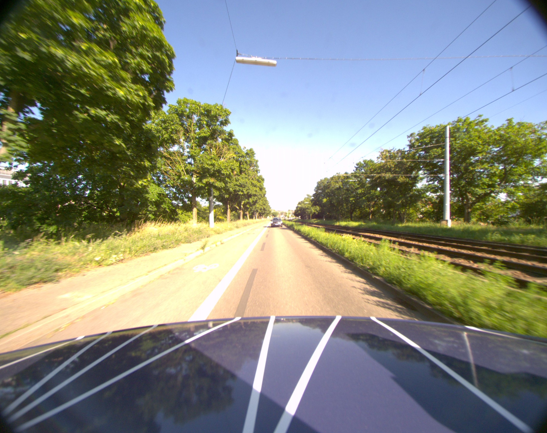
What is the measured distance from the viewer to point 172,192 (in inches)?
727

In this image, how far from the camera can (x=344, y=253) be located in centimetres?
660

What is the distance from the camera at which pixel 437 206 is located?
106 ft

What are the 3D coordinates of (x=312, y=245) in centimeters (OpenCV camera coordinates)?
(220, 162, 1100)

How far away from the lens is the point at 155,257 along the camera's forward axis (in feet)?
25.9

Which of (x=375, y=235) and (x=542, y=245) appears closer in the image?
(x=542, y=245)

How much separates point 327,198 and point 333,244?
149 ft

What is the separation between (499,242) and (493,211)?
101ft

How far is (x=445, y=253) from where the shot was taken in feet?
25.2

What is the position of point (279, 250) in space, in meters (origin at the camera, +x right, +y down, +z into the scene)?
(0.29, 1.68, 9.57)

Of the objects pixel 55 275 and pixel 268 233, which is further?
pixel 268 233

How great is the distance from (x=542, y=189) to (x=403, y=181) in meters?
11.6

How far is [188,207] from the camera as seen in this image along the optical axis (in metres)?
20.1

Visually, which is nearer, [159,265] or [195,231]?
[159,265]

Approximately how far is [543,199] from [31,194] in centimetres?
4463

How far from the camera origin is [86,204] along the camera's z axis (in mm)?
19034

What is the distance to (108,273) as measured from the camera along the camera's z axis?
571cm

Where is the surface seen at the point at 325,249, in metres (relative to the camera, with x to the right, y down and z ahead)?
(2.33, 1.49, 8.78)

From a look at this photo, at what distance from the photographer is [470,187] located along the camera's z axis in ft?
73.1

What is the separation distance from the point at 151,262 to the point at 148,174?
381 cm

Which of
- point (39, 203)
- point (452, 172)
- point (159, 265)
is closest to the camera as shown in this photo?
point (159, 265)

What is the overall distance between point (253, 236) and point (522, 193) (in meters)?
33.3

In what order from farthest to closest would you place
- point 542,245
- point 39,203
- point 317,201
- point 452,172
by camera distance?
1. point 317,201
2. point 452,172
3. point 39,203
4. point 542,245
